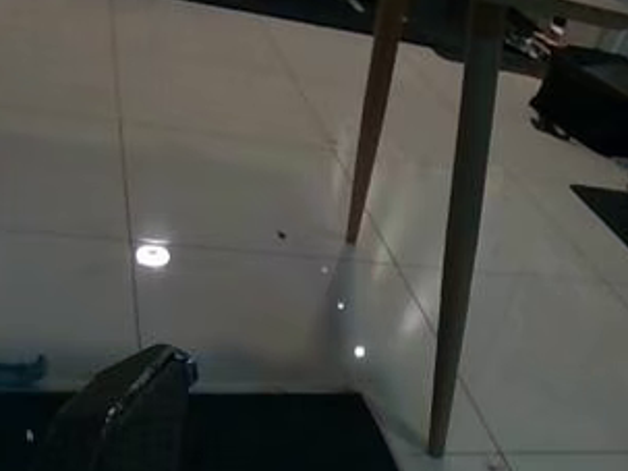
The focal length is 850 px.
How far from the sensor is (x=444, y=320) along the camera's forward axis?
1.095 m

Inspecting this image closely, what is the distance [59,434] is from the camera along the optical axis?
0.087 meters

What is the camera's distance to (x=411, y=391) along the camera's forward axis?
1.259m

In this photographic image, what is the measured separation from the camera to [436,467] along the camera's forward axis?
113.0cm

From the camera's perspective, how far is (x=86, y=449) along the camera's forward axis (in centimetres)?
8.2

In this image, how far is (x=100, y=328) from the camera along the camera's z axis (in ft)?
3.998

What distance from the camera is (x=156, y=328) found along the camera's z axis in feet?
4.098

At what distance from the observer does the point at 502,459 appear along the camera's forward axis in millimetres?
1172

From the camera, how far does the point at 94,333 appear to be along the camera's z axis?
3.961ft
